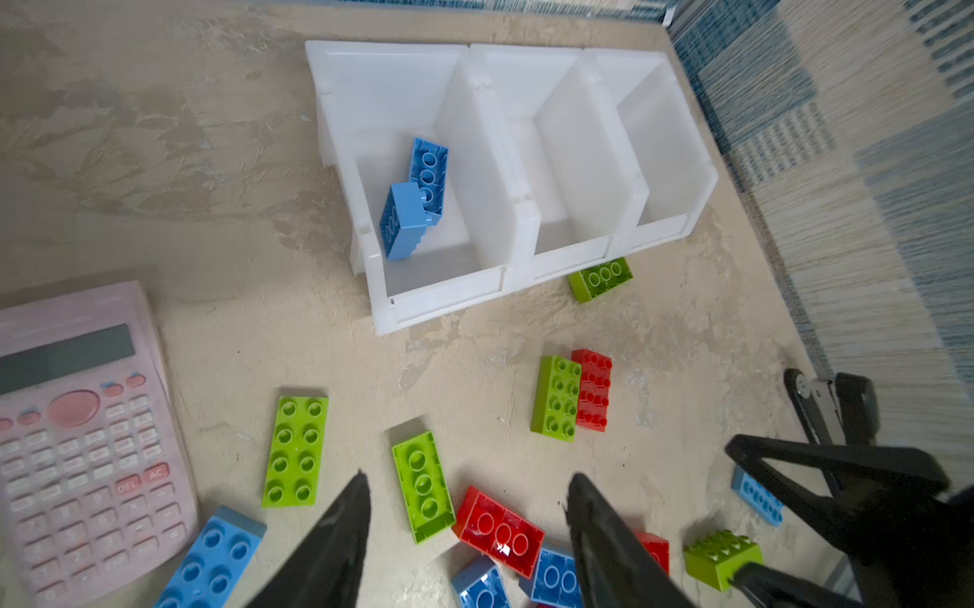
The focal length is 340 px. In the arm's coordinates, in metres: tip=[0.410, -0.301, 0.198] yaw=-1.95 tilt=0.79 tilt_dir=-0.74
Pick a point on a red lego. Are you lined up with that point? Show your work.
Red lego: pixel (492, 528)
Spot straight below the gripper: (382, 428)
Offset right in the image ≈ 0.081 m
Offset up in the image ≈ -0.067 m
Image right, in the arm's axes = (cos(yaw), sin(yaw)) = (cos(-1.95), sin(-1.95)) = (-0.370, -0.929)
Image up, in the arm's axes = (-sin(yaw), cos(yaw)) = (0.929, -0.370)
Move = offset right × image right + offset up × image up = 0.081 × (-0.370, -0.929) + (-0.067) × (0.929, -0.370) = (-0.092, -0.050) m
Goal = tip + move = (0.410, -0.301) + (-0.092, -0.050) = (0.318, -0.351) m
Distance to move = √((-0.092)² + (-0.050)²) = 0.105 m
Lined up (within 0.02 m)? 0.105 ≥ 0.02, so no
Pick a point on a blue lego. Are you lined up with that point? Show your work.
Blue lego: pixel (204, 579)
Spot straight below the gripper: (382, 428)
Offset right in the image ≈ -0.096 m
Offset up in the image ≈ -0.070 m
Image right, in the arm's axes = (cos(yaw), sin(yaw)) = (cos(-1.95), sin(-1.95)) = (-0.370, -0.929)
Image up, in the arm's axes = (-sin(yaw), cos(yaw)) = (0.929, -0.370)
Move = offset right × image right + offset up × image up = -0.096 × (-0.370, -0.929) + (-0.070) × (0.929, -0.370) = (-0.030, 0.115) m
Goal = tip + move = (0.410, -0.301) + (-0.030, 0.115) = (0.380, -0.186) m
Distance to move = √((-0.030)² + 0.115²) = 0.119 m
Lined up (within 0.02 m)? 0.119 ≥ 0.02, so no
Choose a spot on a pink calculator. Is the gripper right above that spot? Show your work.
Pink calculator: pixel (96, 480)
Spot straight below the gripper: (382, 428)
Offset right in the image ≈ -0.156 m
Offset up in the image ≈ -0.020 m
Image right, in the arm's axes = (cos(yaw), sin(yaw)) = (cos(-1.95), sin(-1.95)) = (-0.370, -0.929)
Image up, in the arm's axes = (-sin(yaw), cos(yaw)) = (0.929, -0.370)
Move = offset right × image right + offset up × image up = -0.156 × (-0.370, -0.929) + (-0.020) × (0.929, -0.370) = (0.039, 0.152) m
Goal = tip + move = (0.410, -0.301) + (0.039, 0.152) = (0.449, -0.149) m
Distance to move = √(0.039² + 0.152²) = 0.157 m
Lined up (within 0.02 m)? 0.157 ≥ 0.02, so no
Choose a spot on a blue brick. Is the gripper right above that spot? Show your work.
Blue brick: pixel (478, 579)
Spot straight below the gripper: (382, 428)
Offset right in the image ≈ 0.068 m
Offset up in the image ≈ -0.093 m
Image right, in the arm's axes = (cos(yaw), sin(yaw)) = (cos(-1.95), sin(-1.95)) = (-0.370, -0.929)
Image up, in the arm's axes = (-sin(yaw), cos(yaw)) = (0.929, -0.370)
Move = offset right × image right + offset up × image up = 0.068 × (-0.370, -0.929) + (-0.093) × (0.929, -0.370) = (-0.112, -0.029) m
Goal = tip + move = (0.410, -0.301) + (-0.112, -0.029) = (0.298, -0.330) m
Distance to move = √((-0.112)² + (-0.029)²) = 0.116 m
Lined up (within 0.02 m)? 0.116 ≥ 0.02, so no
